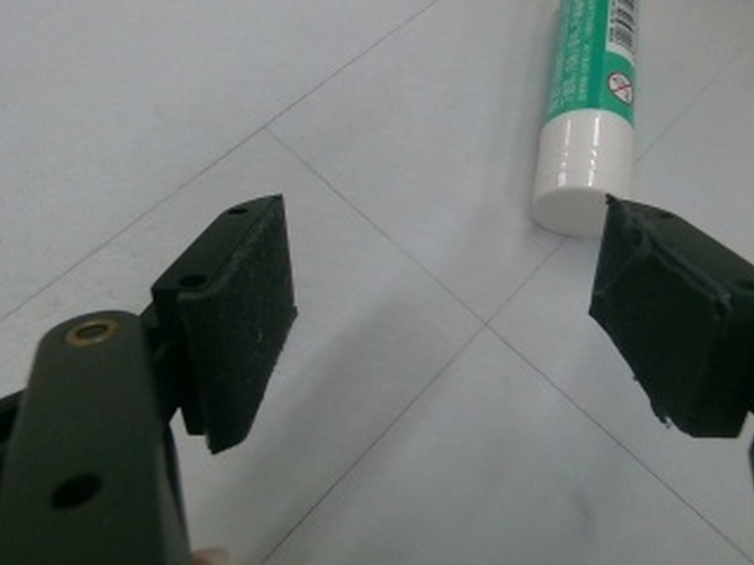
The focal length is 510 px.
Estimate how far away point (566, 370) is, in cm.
13.6
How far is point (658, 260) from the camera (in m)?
0.085
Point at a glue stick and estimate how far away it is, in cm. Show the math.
Location: (585, 144)
Edges: (547, 111), (631, 121)
Apparent size = √((631 - 547)² + (121 - 111)²) = 85 px
True size ≈ 2.3 cm
Depth = focal length · true size / apparent size = 510 · 2.3 / 85 = 13.8 cm
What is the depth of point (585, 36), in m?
0.148
